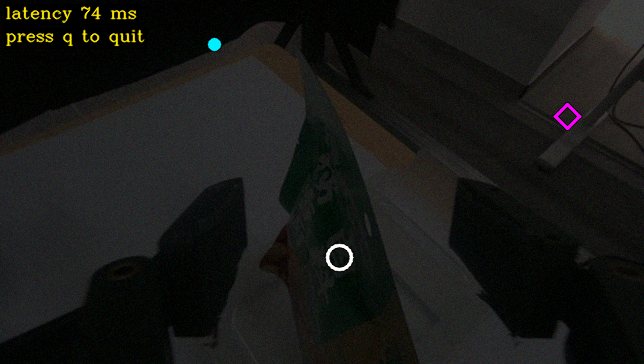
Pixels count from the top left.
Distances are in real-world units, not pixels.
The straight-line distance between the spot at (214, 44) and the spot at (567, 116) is 1.60 m.
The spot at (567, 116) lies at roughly 1.50 m from the camera.
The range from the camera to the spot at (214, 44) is 1.38 m.
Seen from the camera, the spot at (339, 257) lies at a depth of 0.15 m.
